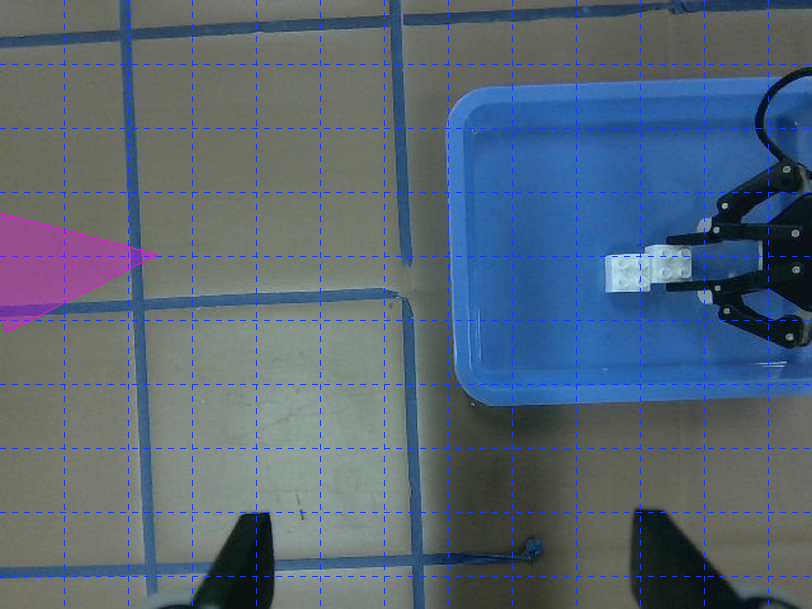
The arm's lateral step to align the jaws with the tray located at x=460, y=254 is 3 centimetres right.
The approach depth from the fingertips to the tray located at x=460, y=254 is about 34 centimetres.
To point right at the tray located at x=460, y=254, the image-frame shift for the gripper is up.
